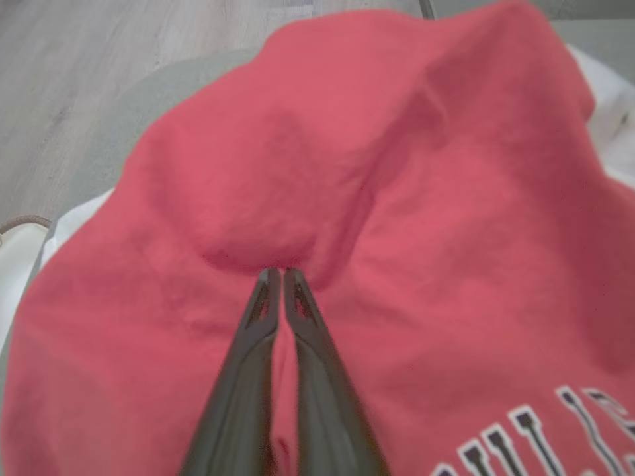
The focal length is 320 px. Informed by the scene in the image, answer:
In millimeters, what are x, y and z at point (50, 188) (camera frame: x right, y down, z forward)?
(-618, -118, 681)

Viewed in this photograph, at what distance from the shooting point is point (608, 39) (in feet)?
0.787

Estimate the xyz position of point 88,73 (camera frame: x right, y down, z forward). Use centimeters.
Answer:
(-64.2, -46.7, 84.7)

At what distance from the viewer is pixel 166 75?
0.902ft

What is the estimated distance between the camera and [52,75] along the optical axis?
0.855 m

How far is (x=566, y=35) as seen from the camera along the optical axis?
248 millimetres

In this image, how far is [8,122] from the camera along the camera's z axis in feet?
2.552

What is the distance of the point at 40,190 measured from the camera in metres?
0.678

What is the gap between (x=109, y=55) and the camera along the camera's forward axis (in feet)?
2.889

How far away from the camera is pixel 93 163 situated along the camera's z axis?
224 millimetres

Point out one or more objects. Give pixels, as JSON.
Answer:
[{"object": "garment", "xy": [399, 198]}]
